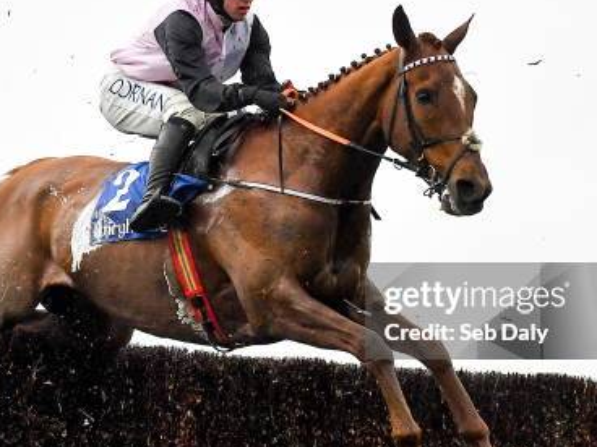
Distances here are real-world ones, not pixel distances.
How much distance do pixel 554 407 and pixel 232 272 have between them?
1170cm

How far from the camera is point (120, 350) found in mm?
19919

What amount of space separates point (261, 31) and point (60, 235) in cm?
187

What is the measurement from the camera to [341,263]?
47.7 ft

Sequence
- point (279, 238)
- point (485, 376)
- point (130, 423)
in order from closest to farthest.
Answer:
point (279, 238)
point (130, 423)
point (485, 376)

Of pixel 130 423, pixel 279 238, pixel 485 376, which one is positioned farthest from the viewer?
pixel 485 376

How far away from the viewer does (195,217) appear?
15308mm

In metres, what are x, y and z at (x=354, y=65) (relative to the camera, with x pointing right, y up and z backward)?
(0.31, 0.87, -15.13)

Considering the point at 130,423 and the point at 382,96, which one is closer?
the point at 382,96

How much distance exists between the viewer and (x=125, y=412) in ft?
65.2

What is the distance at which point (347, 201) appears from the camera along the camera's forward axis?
48.0 ft

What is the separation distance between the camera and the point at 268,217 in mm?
14523

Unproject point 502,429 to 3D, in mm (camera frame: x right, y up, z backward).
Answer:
(1881, -1911, -25343)

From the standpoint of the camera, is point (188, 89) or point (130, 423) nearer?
point (188, 89)

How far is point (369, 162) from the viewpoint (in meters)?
14.7

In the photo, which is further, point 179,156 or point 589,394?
point 589,394

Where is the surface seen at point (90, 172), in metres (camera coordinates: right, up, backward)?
(-1.35, 0.33, -17.68)

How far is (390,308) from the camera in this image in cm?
1513

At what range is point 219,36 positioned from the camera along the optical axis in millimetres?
15849

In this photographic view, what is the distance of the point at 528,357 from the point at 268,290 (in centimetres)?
1268

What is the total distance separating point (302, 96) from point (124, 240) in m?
1.60

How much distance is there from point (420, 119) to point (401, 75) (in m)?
0.43

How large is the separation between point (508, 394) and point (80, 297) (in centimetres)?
871
